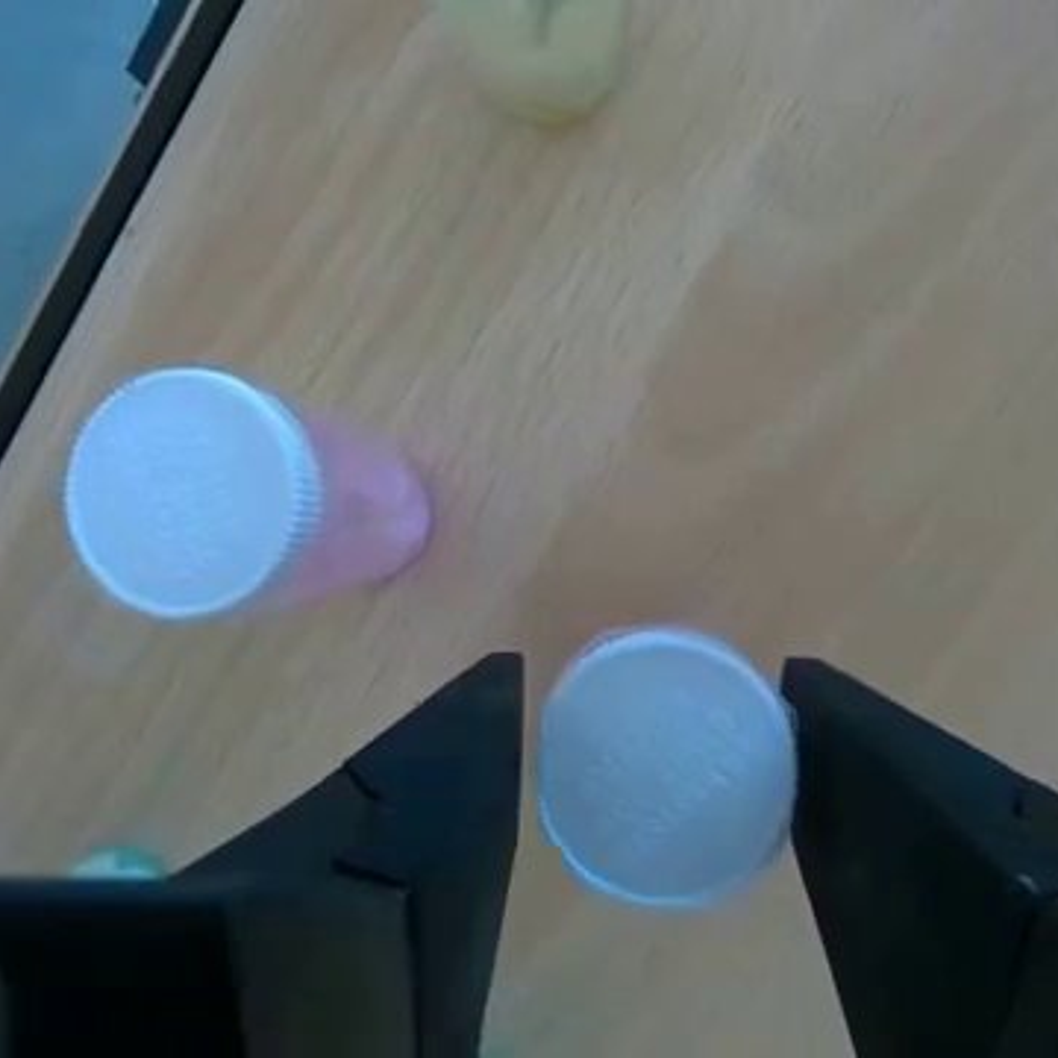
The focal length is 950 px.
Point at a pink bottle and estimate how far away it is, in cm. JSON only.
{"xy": [668, 768], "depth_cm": 9.0}
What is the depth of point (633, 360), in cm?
15.3
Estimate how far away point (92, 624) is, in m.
0.16
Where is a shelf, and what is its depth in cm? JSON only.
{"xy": [1033, 383], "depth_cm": 14.7}
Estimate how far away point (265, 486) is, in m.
0.10
